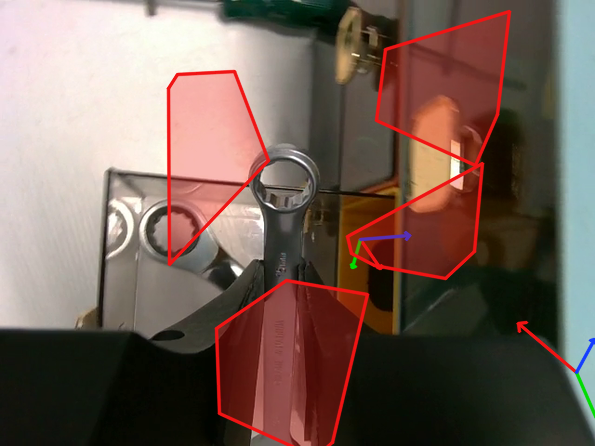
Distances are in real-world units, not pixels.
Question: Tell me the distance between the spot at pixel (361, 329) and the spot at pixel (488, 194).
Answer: Looks like 7.0 centimeters.

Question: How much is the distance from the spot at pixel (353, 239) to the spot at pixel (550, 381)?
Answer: Looks like 20.3 centimeters.

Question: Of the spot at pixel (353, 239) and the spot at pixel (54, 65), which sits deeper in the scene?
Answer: The spot at pixel (54, 65) sits farther back.

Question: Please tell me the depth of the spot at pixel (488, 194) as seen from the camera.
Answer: Estimated at 11.7 centimeters.

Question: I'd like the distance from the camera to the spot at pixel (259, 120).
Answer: Approximately 31.0 centimeters.

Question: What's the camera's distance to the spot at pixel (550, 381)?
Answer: 3.1 centimeters.

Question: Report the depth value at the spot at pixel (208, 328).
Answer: Around 7.9 centimeters.

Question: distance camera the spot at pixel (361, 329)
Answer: It's roughly 7.9 centimeters from the lens.

